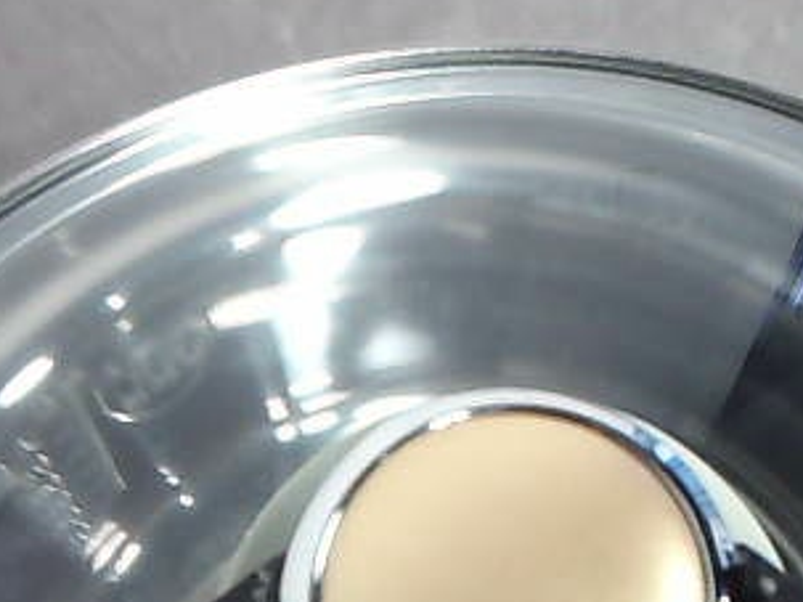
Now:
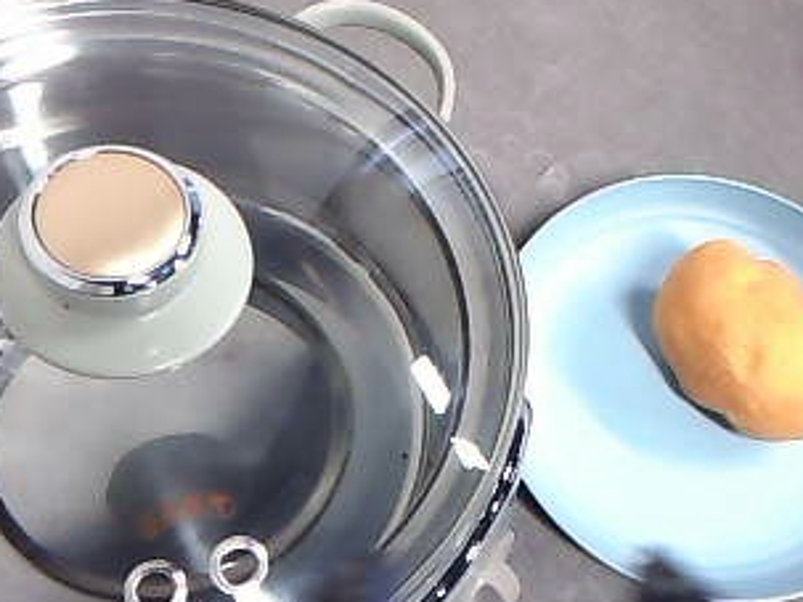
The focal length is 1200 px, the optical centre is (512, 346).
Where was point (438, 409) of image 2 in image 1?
out of view
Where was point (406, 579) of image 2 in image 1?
out of view
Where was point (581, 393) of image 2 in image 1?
out of view
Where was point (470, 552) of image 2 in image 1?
out of view
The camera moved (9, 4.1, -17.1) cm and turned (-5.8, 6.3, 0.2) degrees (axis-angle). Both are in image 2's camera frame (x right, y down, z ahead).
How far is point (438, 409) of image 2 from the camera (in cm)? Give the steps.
Match in image 1: out of view, so can't triangulate
Depth ≈ 42.2 cm
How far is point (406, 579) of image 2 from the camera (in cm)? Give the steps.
Match in image 1: out of view, so can't triangulate
Depth ≈ 36.0 cm
